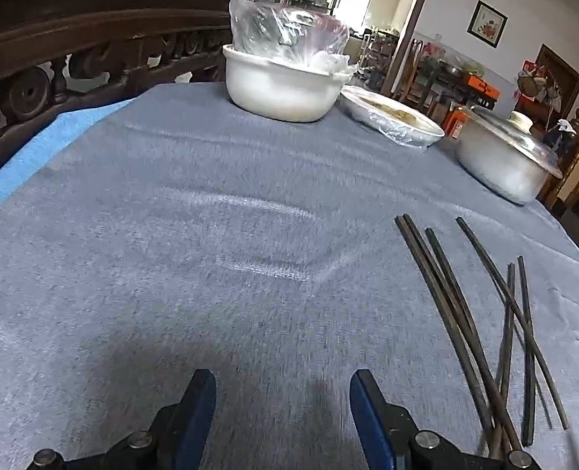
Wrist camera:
1. What distance separates the lidded metal pot from the camera, in cm?
43.9
2. Which one is more distant from the lens: the white bowl at (x=281, y=89) or the surface at (x=447, y=110)?
surface at (x=447, y=110)
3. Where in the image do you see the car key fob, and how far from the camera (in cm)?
No car key fob in view
4. Checking: how far is the grey tablecloth at (x=184, y=258) from my camera right now, in cm?
19.2
